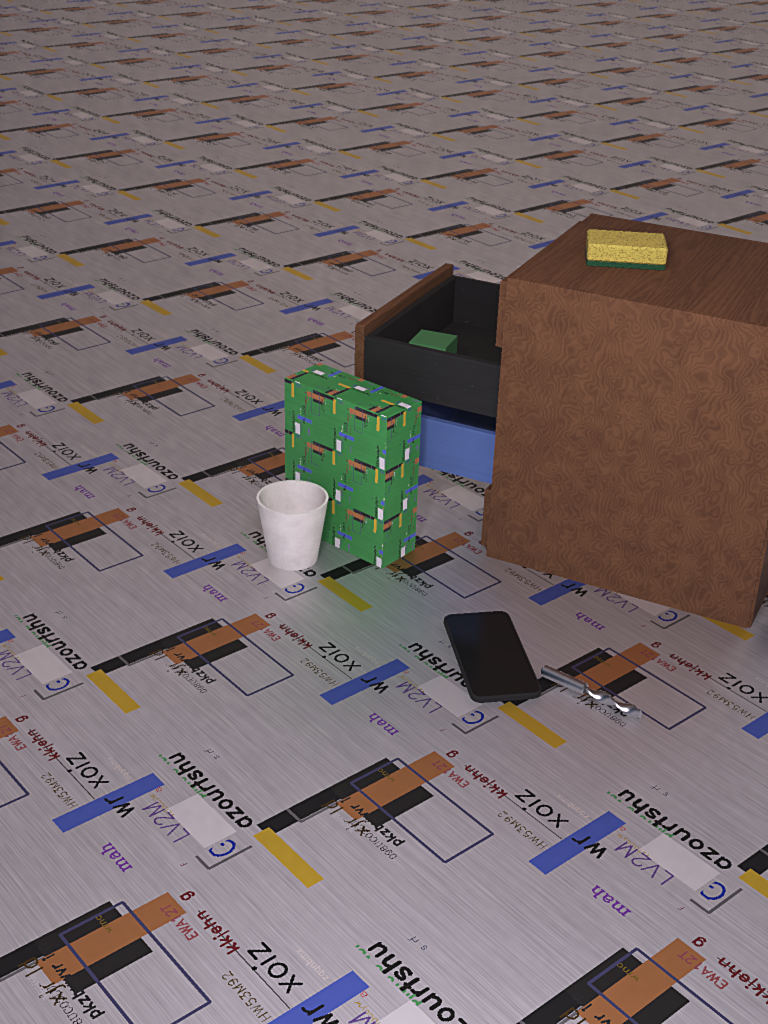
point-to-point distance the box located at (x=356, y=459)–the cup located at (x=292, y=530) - 11 centimeters.
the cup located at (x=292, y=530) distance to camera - 157 centimeters.
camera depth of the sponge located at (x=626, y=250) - 150 centimeters.
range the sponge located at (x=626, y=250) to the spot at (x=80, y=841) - 85 centimeters.
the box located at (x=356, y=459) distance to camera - 157 centimeters.
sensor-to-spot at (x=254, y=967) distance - 108 centimeters.
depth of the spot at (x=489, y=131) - 350 centimeters.
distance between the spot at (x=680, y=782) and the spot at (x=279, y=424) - 88 centimeters.
